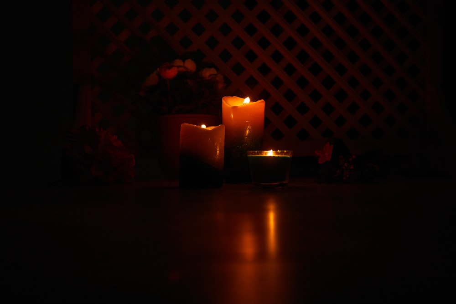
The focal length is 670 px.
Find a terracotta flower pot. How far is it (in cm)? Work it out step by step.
Location: (174, 136)
Endpoints: (160, 167), (192, 114)
Size in pixels = √((192 - 160)² + (167 - 114)²) = 62 px
Actual size ≈ 12.6 cm
Depth = focal length × actual size / size in pixels = 670 × 12.6 / 62 = 136.2 cm
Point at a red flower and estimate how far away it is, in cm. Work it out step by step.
Location: (99, 157)
Endpoints: (69, 140), (133, 177)
Size in pixels = √((133 - 69)² + (177 - 140)²) = 74 px
Actual size ≈ 12.9 cm
Depth = focal length × actual size / size in pixels = 670 × 12.9 / 74 = 116.8 cm
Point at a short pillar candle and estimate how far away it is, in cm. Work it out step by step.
Location: (201, 156)
Endpoints: (199, 188), (203, 125)
Size in pixels = √((203 - 199)² + (188 - 125)²) = 63 px
Actual size ≈ 10.1 cm
Depth = focal length × actual size / size in pixels = 670 × 10.1 / 63 = 107.4 cm
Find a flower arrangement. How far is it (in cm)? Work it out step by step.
Location: (183, 88)
Endpoints: (141, 88), (223, 88)
Size in pixels = 223 - 141 = 82 px
Actual size ≈ 17.4 cm
Depth = focal length × actual size / size in pixels = 670 × 17.4 / 82 = 142.2 cm
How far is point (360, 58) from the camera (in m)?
1.753
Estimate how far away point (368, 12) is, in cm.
175.4
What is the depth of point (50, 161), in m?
1.726
